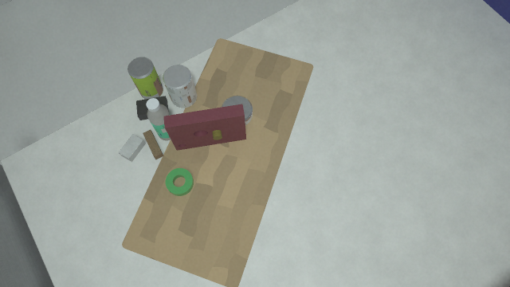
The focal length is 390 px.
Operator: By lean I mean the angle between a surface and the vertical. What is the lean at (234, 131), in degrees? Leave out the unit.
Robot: 0
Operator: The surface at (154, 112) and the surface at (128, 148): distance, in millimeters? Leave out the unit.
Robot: 153
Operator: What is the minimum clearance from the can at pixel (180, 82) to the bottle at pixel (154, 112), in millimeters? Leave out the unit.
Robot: 51
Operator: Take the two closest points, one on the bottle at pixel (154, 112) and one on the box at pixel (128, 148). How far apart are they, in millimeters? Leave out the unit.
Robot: 39
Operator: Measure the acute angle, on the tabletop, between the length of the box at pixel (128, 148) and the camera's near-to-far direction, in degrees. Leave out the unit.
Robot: 32
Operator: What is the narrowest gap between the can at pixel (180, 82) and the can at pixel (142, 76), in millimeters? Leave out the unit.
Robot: 26
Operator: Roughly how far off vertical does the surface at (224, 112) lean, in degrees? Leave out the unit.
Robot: 90
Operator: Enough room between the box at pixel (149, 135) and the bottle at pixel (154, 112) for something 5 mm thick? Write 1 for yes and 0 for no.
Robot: 1
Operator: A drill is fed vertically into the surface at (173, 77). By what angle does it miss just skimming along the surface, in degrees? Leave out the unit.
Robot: 90
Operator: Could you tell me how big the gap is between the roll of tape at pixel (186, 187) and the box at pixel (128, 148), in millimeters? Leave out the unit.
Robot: 109
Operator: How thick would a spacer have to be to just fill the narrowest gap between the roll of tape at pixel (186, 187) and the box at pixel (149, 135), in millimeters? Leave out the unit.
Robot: 55
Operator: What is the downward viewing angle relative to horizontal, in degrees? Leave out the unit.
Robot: 67
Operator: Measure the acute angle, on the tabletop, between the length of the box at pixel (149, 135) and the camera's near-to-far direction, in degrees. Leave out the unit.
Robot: 27
